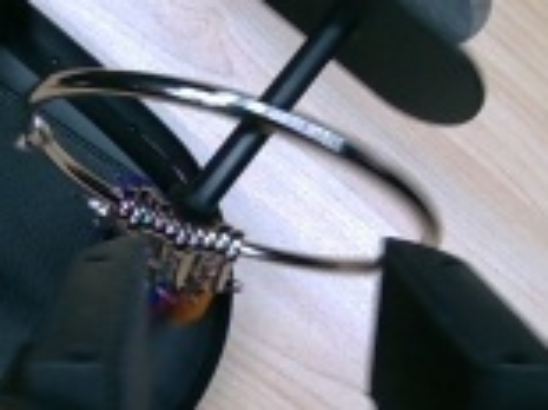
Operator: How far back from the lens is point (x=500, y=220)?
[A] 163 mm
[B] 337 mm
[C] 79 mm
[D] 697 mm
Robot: [B]
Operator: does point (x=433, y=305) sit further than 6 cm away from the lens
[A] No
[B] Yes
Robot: [B]
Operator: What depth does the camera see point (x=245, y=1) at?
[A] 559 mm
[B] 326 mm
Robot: [B]
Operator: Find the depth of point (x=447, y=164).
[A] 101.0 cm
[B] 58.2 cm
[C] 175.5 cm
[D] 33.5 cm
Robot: [D]
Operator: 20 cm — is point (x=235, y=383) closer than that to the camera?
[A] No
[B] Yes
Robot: [A]
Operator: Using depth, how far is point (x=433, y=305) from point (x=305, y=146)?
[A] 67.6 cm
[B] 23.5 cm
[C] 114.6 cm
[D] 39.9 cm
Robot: [B]
